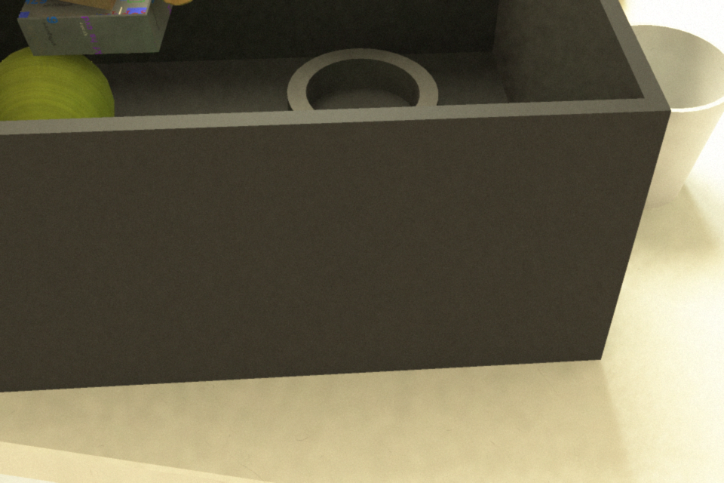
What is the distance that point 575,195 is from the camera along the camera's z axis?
48.7 cm

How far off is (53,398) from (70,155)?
0.162 m

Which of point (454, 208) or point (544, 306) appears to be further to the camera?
point (544, 306)

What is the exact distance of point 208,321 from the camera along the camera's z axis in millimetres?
526

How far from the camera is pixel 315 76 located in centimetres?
71.6

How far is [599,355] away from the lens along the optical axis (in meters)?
0.573

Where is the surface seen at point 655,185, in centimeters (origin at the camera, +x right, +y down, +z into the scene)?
(18.0, -3.4, 64.5)

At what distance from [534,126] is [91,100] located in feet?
0.976

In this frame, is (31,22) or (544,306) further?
(31,22)

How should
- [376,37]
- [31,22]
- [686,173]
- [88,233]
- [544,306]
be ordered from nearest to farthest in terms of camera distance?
1. [88,233]
2. [544,306]
3. [31,22]
4. [686,173]
5. [376,37]

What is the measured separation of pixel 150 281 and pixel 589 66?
0.247 m

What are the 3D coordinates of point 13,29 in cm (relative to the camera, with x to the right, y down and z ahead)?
(-24.2, -14.7, 73.2)

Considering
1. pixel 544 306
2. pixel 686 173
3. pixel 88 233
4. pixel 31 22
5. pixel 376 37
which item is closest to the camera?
pixel 88 233

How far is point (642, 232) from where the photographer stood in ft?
2.130

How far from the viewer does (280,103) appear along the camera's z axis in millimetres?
728

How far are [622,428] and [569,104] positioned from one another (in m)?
0.183

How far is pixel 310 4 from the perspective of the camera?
73.8 cm

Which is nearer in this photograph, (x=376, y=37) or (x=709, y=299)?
(x=709, y=299)

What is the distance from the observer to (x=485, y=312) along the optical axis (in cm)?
53.9

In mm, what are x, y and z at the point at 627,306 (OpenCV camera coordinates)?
(153, 37, 604)

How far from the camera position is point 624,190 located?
48.8cm

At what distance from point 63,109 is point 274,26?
0.186 meters

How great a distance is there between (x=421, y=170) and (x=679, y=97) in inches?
10.90
